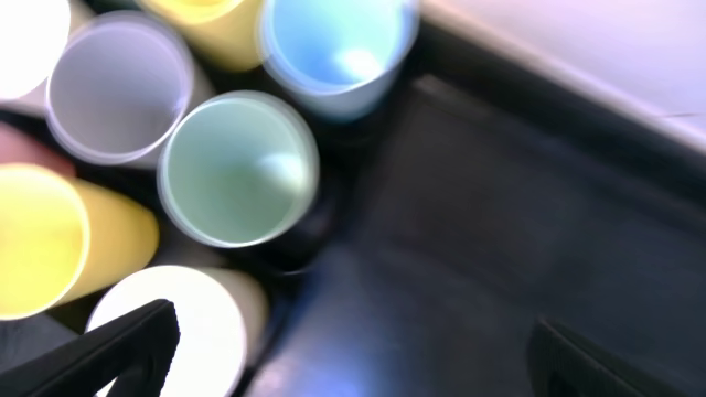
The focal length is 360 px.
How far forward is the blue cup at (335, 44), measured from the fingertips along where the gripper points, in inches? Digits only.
7.1
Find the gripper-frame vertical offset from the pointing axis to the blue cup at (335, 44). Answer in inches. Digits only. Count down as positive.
-2.2
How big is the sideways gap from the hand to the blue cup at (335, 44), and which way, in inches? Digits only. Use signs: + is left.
0.5
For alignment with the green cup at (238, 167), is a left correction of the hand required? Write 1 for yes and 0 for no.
1
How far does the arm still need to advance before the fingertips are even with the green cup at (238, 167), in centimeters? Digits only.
14.9
